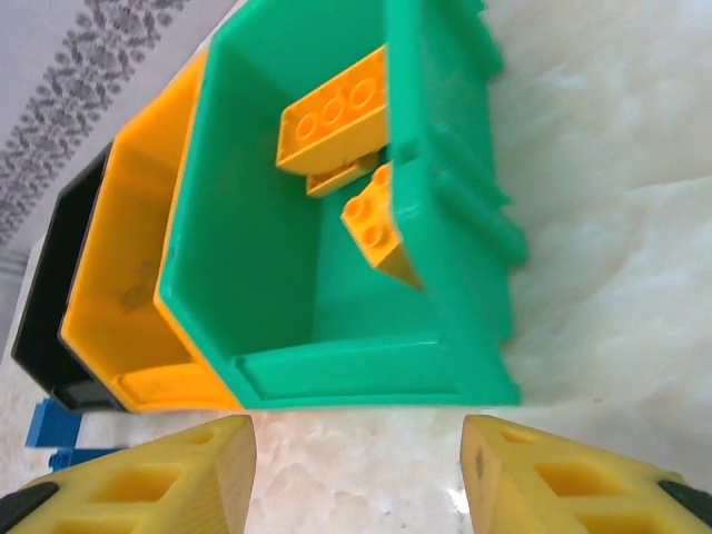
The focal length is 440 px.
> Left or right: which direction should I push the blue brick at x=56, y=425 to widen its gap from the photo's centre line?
left
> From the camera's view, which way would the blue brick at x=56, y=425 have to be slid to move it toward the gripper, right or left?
right
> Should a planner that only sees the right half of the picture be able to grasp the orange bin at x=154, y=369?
no
